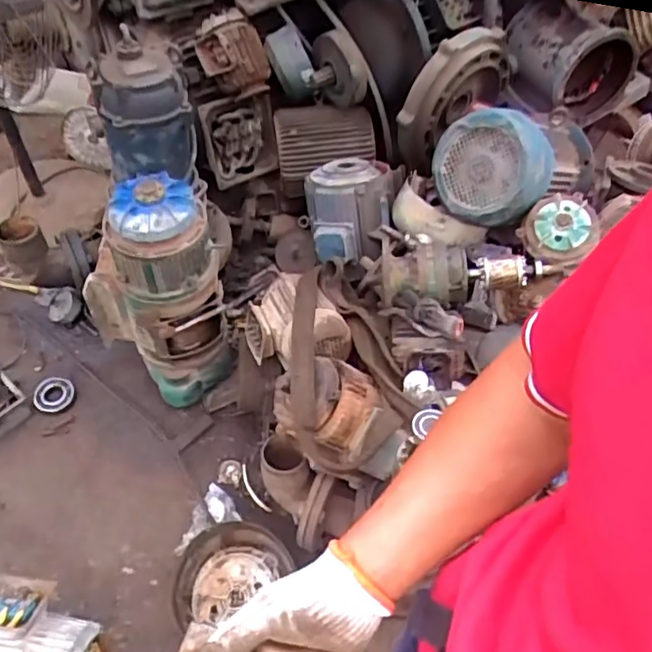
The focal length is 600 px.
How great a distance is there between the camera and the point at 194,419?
1.500m

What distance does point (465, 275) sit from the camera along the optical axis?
119.1cm

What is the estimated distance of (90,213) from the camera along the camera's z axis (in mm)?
1926

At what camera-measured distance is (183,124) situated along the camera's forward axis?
4.258 feet

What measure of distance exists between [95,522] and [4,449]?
1.020 feet

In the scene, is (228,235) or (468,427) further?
(228,235)

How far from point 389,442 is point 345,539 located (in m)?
0.637

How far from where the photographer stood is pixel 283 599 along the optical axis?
460mm

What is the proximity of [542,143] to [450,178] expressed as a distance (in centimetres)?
19.2

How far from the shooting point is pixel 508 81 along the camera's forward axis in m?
1.423

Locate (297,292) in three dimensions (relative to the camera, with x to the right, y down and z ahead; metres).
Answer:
(-0.060, -0.072, 1.277)

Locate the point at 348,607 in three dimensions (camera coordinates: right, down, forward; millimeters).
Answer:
(17, 217, 462)

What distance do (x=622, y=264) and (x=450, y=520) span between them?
26.3 centimetres

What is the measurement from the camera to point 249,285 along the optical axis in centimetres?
172.1

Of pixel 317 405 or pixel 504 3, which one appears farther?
pixel 504 3

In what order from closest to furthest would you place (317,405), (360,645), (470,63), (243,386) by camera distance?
(360,645) < (317,405) < (470,63) < (243,386)

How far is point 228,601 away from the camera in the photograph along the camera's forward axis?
1.251 meters

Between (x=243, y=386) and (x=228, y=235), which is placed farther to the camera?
(x=228, y=235)

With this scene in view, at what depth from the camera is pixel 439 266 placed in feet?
3.898

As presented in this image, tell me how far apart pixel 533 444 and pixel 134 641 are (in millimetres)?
1087

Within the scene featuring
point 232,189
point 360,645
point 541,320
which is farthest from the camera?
point 232,189

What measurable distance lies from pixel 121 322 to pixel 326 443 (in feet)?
1.965

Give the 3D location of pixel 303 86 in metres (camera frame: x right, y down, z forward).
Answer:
(-0.054, -0.568, 1.423)
